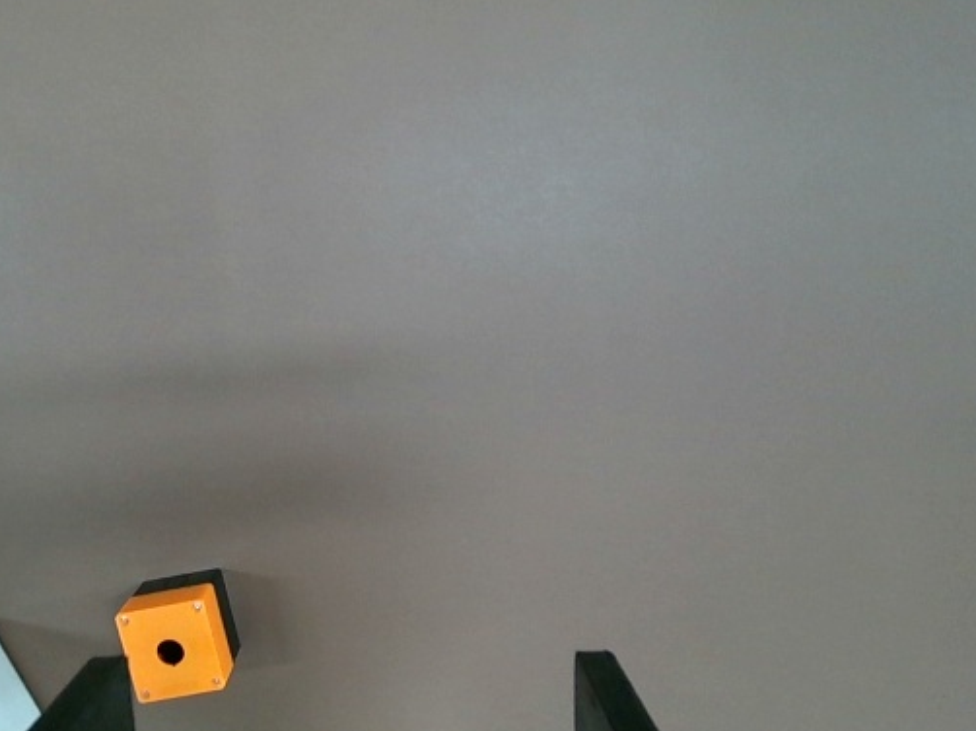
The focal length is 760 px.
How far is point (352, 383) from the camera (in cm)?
62.3
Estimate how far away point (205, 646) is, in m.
0.601
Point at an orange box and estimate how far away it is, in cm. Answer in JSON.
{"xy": [175, 625], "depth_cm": 59.8}
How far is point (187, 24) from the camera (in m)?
0.571
